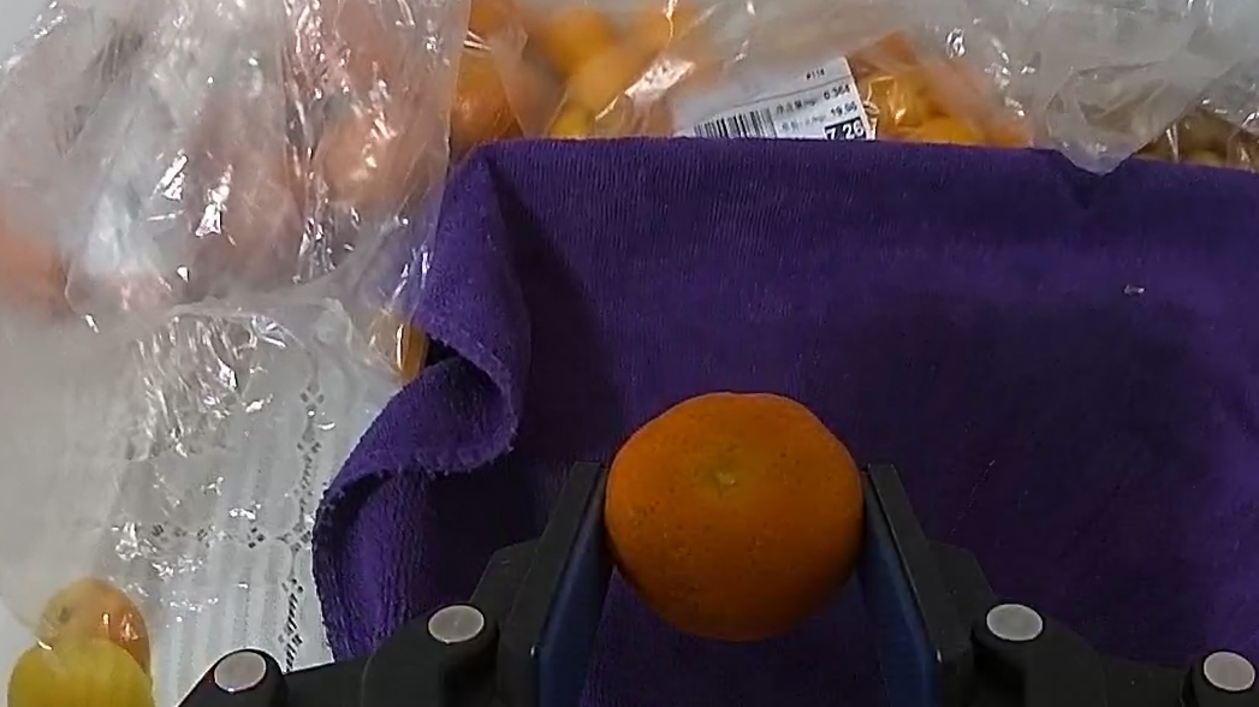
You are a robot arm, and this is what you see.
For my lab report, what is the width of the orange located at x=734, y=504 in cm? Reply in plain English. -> I'd put it at 3.7 cm.
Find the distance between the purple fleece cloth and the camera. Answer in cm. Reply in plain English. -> 19.7 cm, roughly.
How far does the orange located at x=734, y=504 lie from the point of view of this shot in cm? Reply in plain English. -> Somewhere near 10.0 cm.
